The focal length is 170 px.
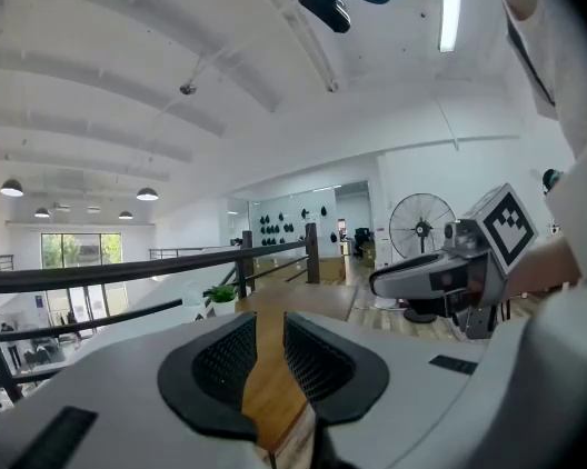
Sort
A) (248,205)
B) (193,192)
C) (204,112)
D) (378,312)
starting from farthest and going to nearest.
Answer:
(248,205) → (193,192) → (204,112) → (378,312)

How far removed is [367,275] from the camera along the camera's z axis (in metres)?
4.269

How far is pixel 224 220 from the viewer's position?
13.468 feet

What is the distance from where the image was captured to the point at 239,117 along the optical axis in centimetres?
310.8

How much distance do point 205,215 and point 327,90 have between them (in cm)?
396.0

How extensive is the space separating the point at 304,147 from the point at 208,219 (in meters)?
2.943

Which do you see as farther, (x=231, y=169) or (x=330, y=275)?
(x=330, y=275)

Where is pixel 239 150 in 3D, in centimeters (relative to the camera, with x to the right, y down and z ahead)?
(-117.4, -189.2, 338.0)

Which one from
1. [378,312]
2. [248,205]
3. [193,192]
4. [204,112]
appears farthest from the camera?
[248,205]

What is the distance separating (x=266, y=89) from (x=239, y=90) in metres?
0.492

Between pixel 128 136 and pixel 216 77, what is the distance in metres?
2.723

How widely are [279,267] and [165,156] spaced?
4.370m

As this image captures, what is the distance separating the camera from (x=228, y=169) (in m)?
3.517

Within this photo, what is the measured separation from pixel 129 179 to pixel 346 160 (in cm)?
605.0

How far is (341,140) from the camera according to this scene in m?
2.485

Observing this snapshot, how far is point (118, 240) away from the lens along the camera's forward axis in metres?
4.241

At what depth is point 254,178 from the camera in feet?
10.502

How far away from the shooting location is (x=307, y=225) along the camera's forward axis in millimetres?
2783

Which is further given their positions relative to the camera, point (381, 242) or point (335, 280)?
point (335, 280)

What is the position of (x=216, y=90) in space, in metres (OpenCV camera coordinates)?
(-1.325, -2.635, 2.259)

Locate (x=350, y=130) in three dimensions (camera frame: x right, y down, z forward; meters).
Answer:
(0.960, -1.658, 2.419)

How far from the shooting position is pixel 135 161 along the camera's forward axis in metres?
3.202
